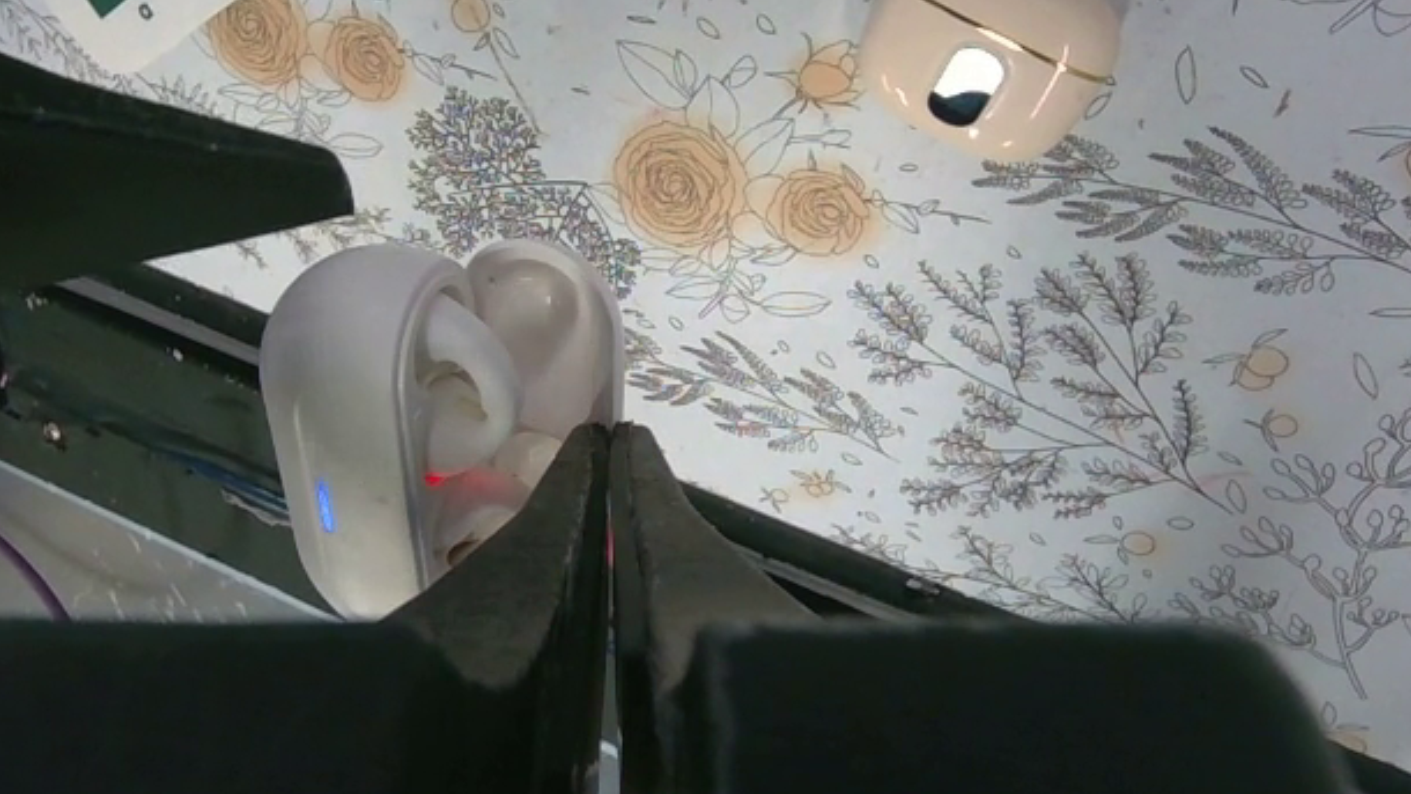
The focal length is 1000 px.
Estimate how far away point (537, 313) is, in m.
0.134
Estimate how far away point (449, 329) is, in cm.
12.6
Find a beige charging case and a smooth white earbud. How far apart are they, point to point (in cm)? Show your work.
Beige charging case: pixel (991, 33), depth ≈ 21.8 cm
Smooth white earbud: pixel (466, 373), depth ≈ 12.9 cm
Offset in the image plane ≈ 12.3 cm
Depth offset = 21.8 − 12.9 = 8.9 cm
Distance = √(offset in the image plane² + depth offset²) = √(12.3² + 8.9²) = 15.2 cm
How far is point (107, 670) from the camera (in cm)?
3.3
